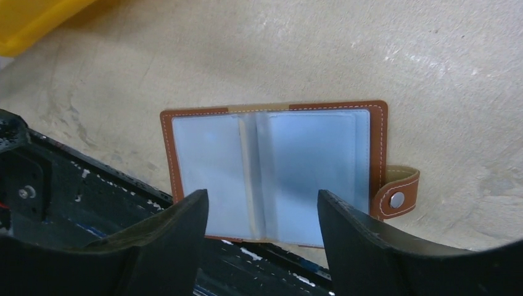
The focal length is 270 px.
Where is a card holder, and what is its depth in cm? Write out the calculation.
Location: (264, 154)
Opposite edges: (172, 180), (418, 171)
Size in pixels = √((418 - 172)² + (180 - 171)²) = 246 px
Physical size ≈ 17.4 cm
Depth = focal length × physical size / size in pixels = 270 × 17.4 / 246 = 19.1 cm
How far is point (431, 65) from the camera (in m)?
0.15
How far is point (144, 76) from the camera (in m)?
0.20
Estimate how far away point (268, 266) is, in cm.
21.2
